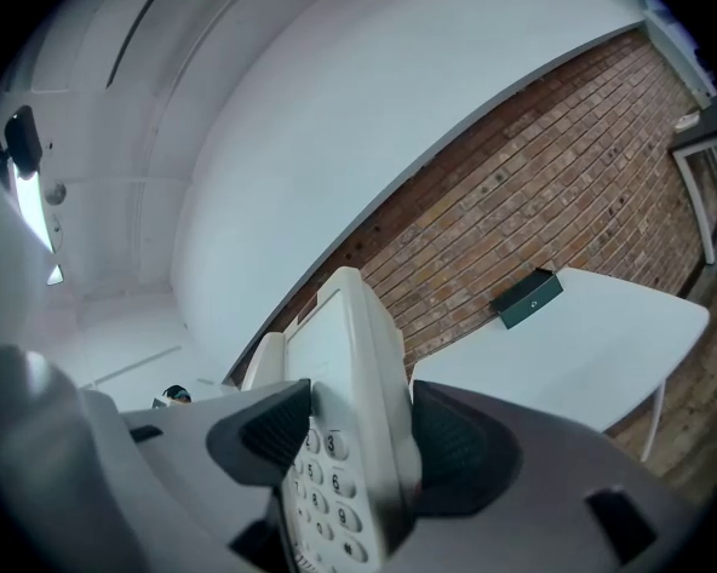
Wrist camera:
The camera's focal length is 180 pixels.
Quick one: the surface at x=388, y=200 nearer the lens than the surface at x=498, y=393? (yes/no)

No

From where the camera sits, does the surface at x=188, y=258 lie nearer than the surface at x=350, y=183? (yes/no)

No

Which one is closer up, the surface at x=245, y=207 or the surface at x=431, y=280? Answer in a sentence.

It's the surface at x=431, y=280.

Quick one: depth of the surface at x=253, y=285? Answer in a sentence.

Its depth is about 41.4 inches.

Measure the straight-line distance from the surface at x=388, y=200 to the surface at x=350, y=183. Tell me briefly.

Just about 7.5 inches.

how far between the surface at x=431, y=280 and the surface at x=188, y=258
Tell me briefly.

Best guess: 88.1 inches.

